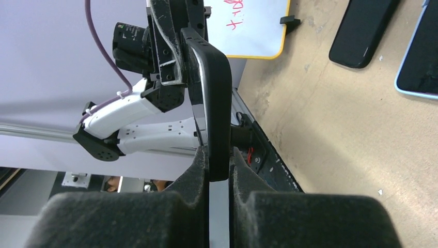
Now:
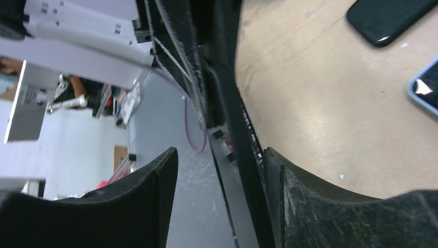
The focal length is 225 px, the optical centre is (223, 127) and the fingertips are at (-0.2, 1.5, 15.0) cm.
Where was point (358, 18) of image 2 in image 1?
[338, 55]
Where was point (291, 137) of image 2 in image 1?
[324, 172]
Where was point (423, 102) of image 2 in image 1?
[412, 93]
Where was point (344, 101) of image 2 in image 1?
[354, 120]
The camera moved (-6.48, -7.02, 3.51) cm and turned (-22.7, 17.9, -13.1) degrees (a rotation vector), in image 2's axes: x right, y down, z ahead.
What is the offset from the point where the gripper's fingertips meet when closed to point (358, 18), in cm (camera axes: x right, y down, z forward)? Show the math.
In image 1: (338, 55)
Lens distortion: small
With the camera's turn undone = (338, 55) rotated by (22.7, -17.9, 13.1) degrees = (297, -21)
Disparity in x = 297 - 358 = -61 px
Pixels from centre = 297 - 223 = 74 px
Depth = (focal length × move right - pixels from centre × move ahead) / disparity = (225 × (-6.48) - 74 × 3.51) / (-61) = (-1458 - 259.74) / (-61) = -1717.74 / (-61) = 28.2 cm
Right of the camera ≈ 17.2 cm
Down from the camera ≈ -13.9 cm
Offset = (right, down, depth) - fingertips = (17.2, -13.9, 28.2) - (-0.2, 1.5, 15.0) = (17.4, -15.4, 13.2) cm
Would the fingertips close on that exact spot? no
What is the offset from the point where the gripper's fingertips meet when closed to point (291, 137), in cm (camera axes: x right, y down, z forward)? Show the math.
In image 1: (324, 172)
Lens distortion: small
With the camera's turn undone = (324, 172) rotated by (22.7, -17.9, 13.1) degrees = (245, 94)
Disparity in x = 245 - 291 = -46 px
Pixels from centre = 245 - 223 = 22 px
Depth = (focal length × move right - pixels from centre × move ahead) / disparity = (225 × (-6.48) - 22 × 3.51) / (-46) = (-1458 - 77.22) / (-46) = -1535.22 / (-46) = 33.4 cm
Right of the camera = (x - centre x) × depth / focal length = (291 - 223) × 33.4 / 225 = 10.1 cm
Down from the camera = (y - centre y) × depth / focal length = (137 - 127) × 33.4 / 225 = 1.5 cm
Offset = (right, down, depth) - fingertips = (10.1, 1.5, 33.4) - (-0.2, 1.5, 15.0) = (10.3, 0.0, 18.4) cm
Would the fingertips close on that exact spot? no
